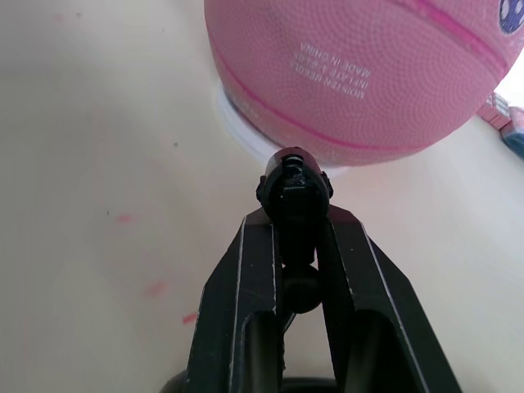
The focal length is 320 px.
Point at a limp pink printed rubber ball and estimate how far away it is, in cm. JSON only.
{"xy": [359, 82], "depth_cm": 13.0}
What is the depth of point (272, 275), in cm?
6.5
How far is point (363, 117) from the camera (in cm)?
14.2
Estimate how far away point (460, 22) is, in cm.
11.8
